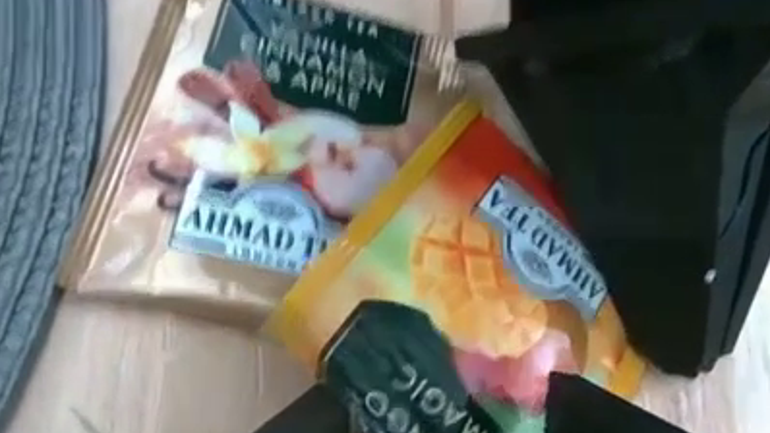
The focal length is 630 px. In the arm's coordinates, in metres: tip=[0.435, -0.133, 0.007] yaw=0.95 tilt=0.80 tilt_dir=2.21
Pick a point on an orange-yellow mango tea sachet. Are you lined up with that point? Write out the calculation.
Orange-yellow mango tea sachet: pixel (486, 296)
Where the gripper would land if lowered straight down: (442, 391)
Offset right in the picture ~ 0.006 m
Offset up in the picture ~ 0.017 m
Picture right, in the arm's axes = (cos(yaw), sin(yaw)) = (cos(0.95), sin(0.95)) = (0.582, 0.813)
Picture up, in the arm's axes = (-sin(yaw), cos(yaw)) = (-0.813, 0.582)
Move = offset right * picture right + offset up * picture up = 0.006 * (0.582, 0.813) + 0.017 * (-0.813, 0.582) = (-0.010, 0.015) m
New position = tip + move = (0.435, -0.133) + (-0.010, 0.015) = (0.425, -0.118) m
Distance to move = sqrt((-0.010)**2 + 0.015**2) = 0.018 m
Lined up (within 0.02 m)? 0.018 < 0.02, so yes
